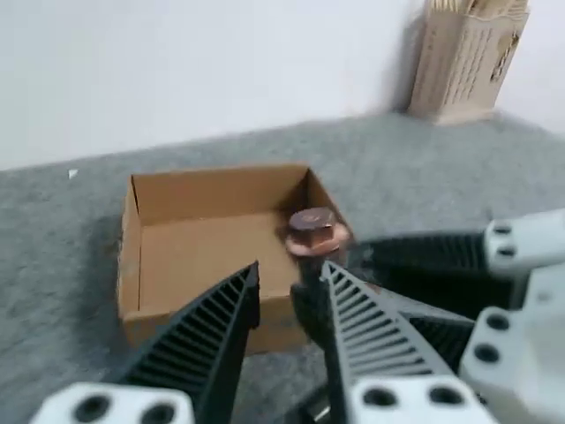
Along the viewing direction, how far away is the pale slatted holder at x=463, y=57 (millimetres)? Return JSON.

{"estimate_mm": 549}

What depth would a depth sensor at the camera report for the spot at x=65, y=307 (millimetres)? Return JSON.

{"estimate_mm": 273}

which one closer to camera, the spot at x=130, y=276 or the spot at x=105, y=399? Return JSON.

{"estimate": "spot at x=105, y=399"}

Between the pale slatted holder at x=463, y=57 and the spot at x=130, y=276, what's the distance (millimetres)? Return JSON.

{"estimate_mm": 519}

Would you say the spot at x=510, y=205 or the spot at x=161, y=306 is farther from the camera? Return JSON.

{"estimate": "spot at x=510, y=205"}

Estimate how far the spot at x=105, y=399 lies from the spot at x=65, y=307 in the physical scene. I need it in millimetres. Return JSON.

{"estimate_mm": 232}

